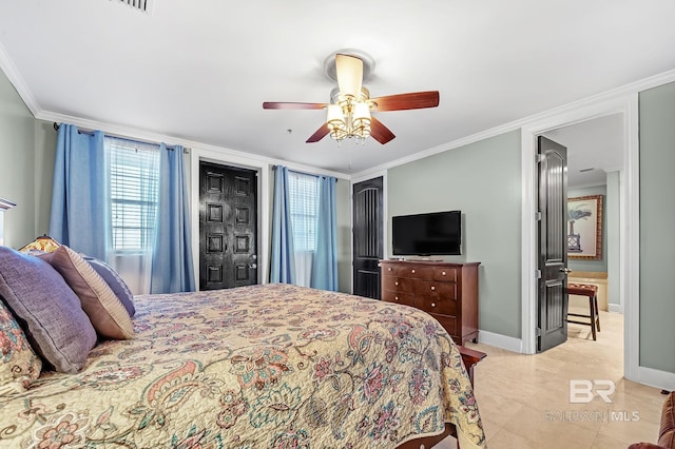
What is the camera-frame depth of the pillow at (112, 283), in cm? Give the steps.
Edges: (87, 256), (134, 316)
Actual size parallel to the image plane ≈ 38.7 cm
Apparent size = √((134 - 87)² + (316 - 256)²) = 76 px
Focal length ≈ 310 px
Depth = focal length · actual size / apparent size = 310 · 38.7 / 76 = 157.9 cm
